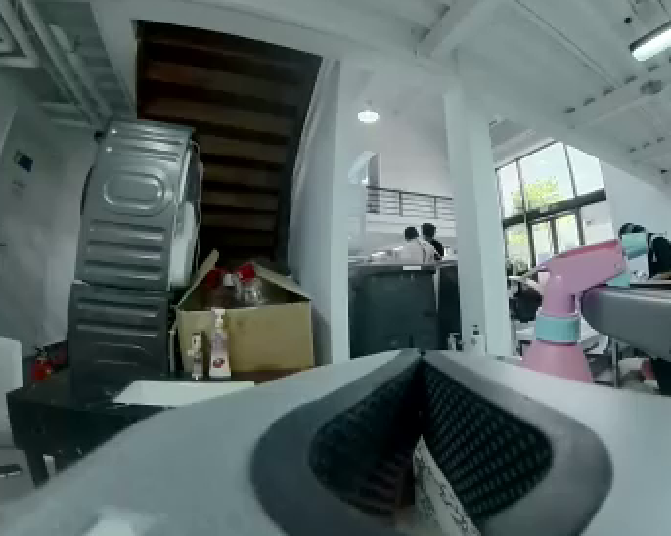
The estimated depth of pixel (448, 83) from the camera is 174.7 centimeters.
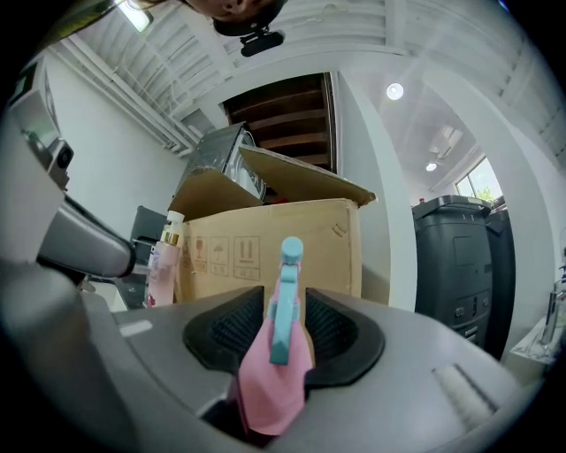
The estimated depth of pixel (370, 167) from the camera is 50.4 centimeters.
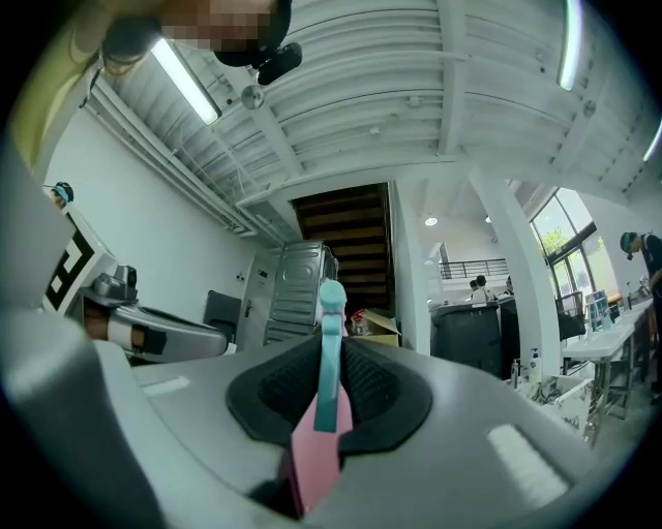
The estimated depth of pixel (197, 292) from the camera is 186.3 centimeters.
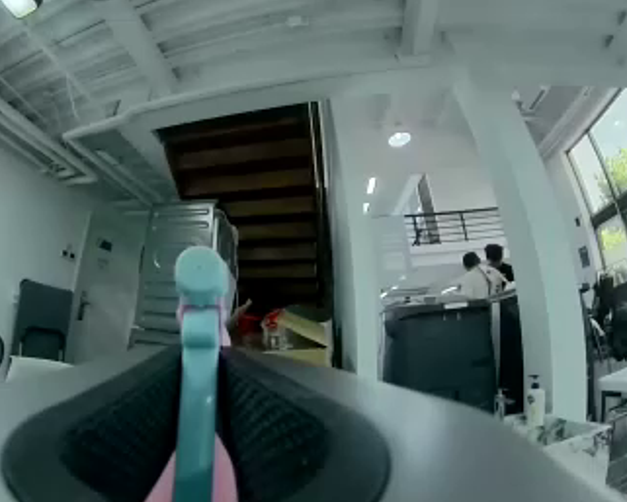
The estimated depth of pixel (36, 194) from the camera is 193.8 centimeters.
